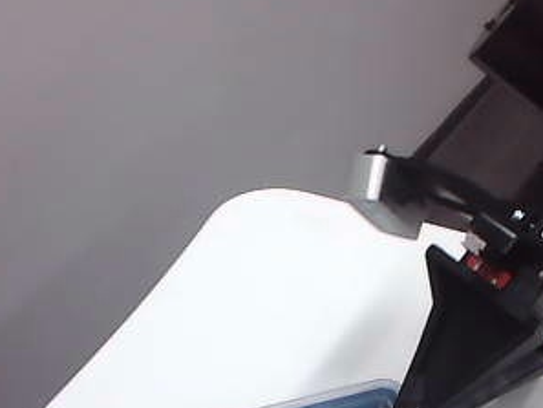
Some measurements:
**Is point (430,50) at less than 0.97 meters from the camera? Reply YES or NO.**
NO

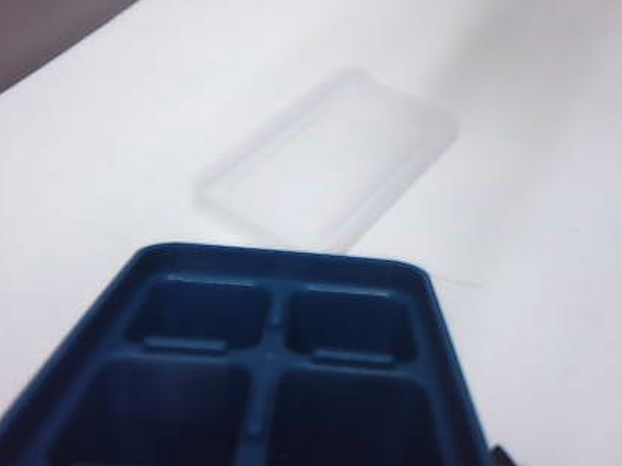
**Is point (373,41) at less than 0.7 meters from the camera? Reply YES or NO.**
YES

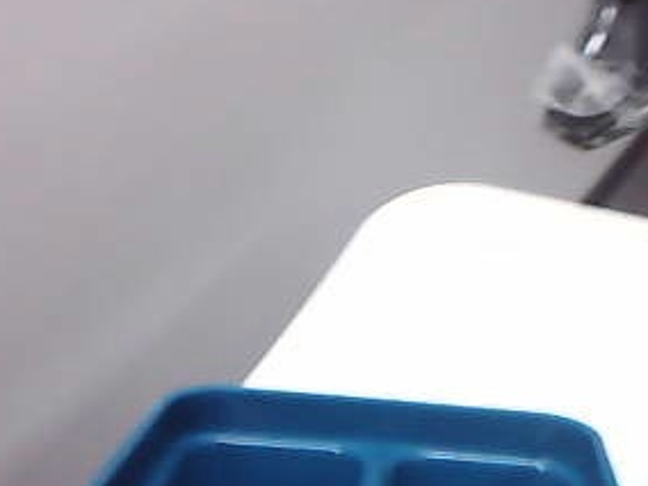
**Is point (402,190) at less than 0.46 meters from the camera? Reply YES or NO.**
NO

